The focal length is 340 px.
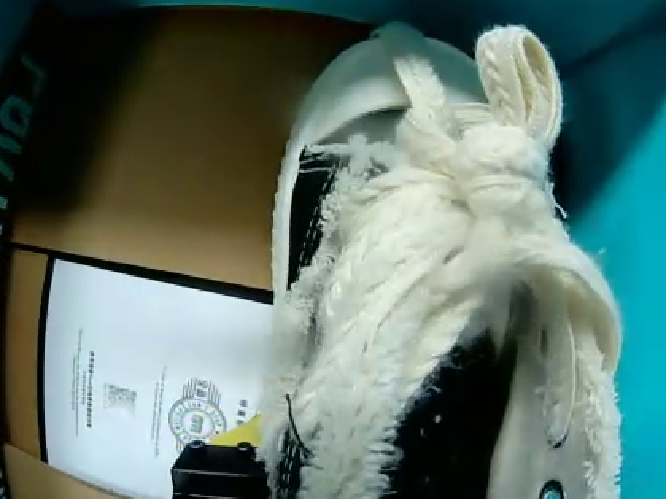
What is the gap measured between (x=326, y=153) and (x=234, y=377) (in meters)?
0.093

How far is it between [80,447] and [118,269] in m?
0.093

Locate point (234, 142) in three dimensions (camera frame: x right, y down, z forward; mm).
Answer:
(-39, -45, 131)

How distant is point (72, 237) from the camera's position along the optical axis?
117 mm

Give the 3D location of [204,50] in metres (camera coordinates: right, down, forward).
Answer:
(-0.058, -0.099, 0.134)

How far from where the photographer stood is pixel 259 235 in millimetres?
128

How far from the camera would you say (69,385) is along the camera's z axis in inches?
4.30

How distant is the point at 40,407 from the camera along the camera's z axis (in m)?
0.104

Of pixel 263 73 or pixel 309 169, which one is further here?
pixel 263 73

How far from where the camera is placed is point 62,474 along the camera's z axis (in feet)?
0.328

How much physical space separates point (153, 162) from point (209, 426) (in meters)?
0.114

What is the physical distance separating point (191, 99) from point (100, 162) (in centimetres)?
5.0

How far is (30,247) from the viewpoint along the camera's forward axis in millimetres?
112

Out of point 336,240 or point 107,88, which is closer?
point 336,240

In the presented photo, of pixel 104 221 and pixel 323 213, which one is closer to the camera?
pixel 323 213

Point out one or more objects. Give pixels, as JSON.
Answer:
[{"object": "shoe", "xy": [445, 313]}]

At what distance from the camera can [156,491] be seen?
0.357ft

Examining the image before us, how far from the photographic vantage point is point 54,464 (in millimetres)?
100
